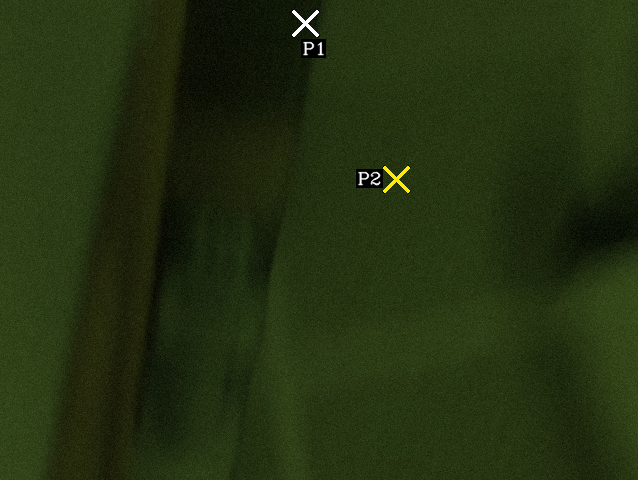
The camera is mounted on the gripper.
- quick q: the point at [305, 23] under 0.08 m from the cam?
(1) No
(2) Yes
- (1) No
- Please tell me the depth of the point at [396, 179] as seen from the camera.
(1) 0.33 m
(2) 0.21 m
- (2) 0.21 m
